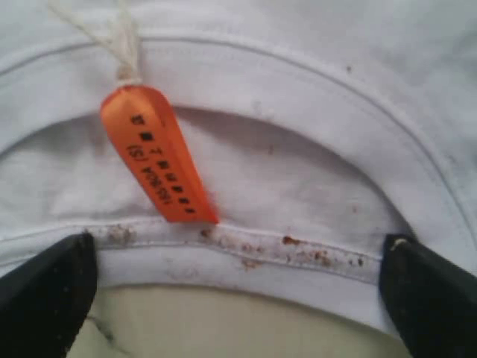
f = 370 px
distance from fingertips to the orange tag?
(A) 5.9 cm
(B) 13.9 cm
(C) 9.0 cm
(A) 5.9 cm
